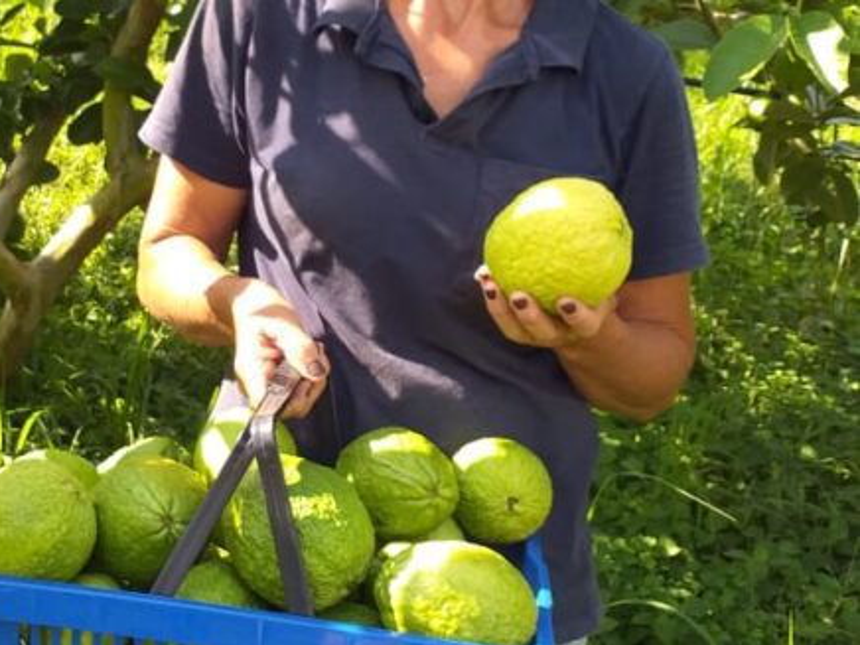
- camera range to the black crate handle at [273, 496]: 6.9ft
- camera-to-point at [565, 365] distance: 8.8ft
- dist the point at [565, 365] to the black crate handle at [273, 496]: 2.1ft
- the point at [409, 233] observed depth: 8.7ft
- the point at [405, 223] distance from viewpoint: 8.7ft
